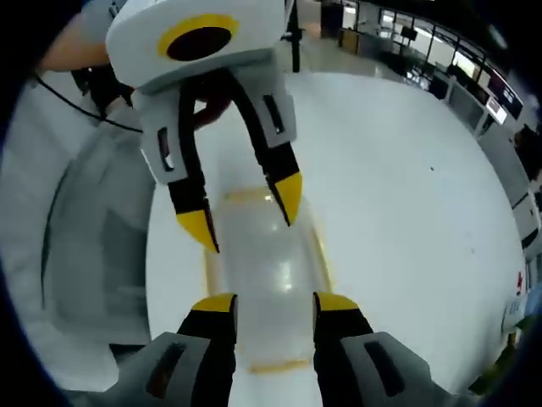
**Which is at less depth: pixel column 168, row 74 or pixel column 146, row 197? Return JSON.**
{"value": "pixel column 168, row 74"}

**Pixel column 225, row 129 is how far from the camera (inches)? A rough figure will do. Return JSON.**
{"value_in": 14}

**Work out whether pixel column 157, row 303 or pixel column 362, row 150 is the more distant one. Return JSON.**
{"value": "pixel column 362, row 150"}

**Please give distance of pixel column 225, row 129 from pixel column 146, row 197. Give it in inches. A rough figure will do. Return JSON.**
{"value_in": 9}

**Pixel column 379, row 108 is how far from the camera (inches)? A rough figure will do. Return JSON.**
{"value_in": 15}

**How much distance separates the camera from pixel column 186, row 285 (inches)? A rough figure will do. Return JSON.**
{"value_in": 8}

